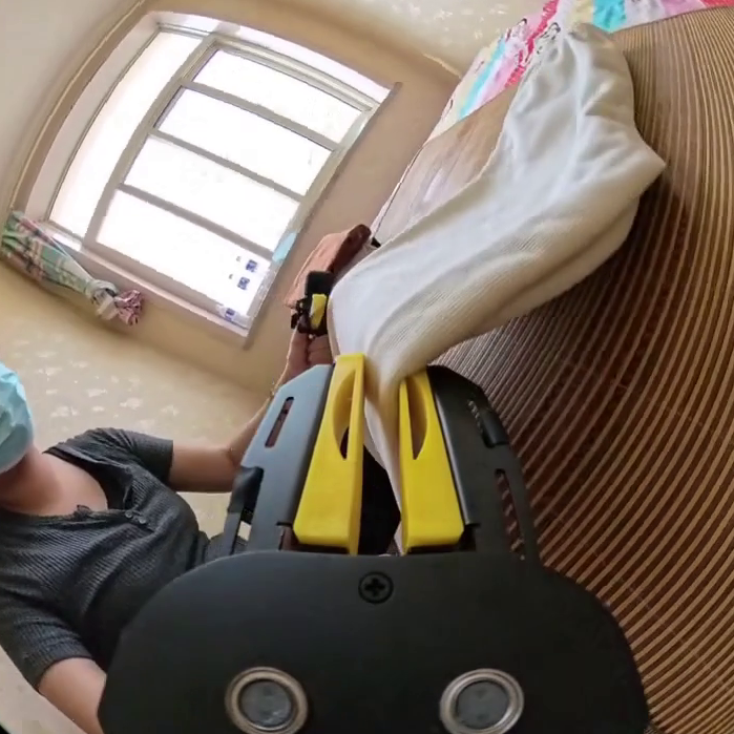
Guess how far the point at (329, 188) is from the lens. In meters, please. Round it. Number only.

1.4

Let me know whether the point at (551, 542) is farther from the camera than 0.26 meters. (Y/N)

N

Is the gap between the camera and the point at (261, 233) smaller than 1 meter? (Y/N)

N

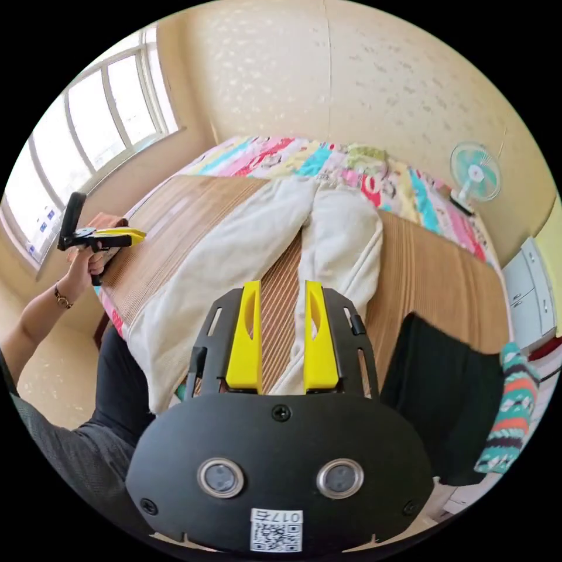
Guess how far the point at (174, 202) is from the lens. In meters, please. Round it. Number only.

0.6

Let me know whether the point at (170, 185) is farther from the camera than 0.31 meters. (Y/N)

Y

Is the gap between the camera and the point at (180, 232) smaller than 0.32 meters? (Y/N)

N

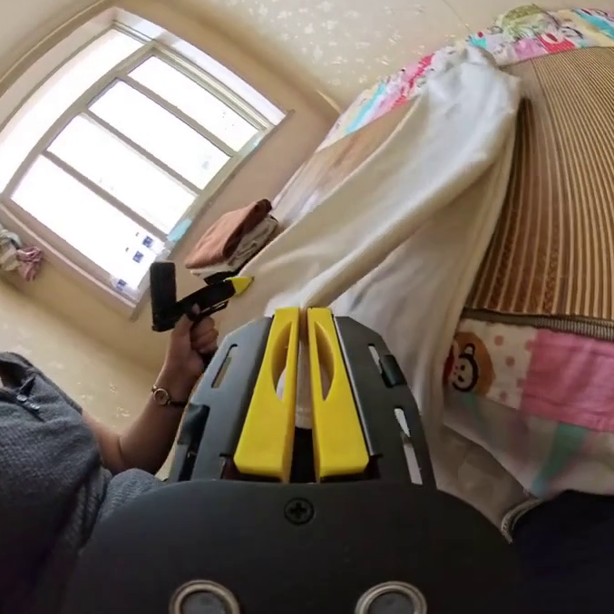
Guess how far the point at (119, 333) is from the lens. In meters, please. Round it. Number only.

1.4

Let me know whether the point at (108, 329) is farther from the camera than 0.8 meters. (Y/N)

Y

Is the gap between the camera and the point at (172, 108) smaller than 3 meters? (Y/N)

Y

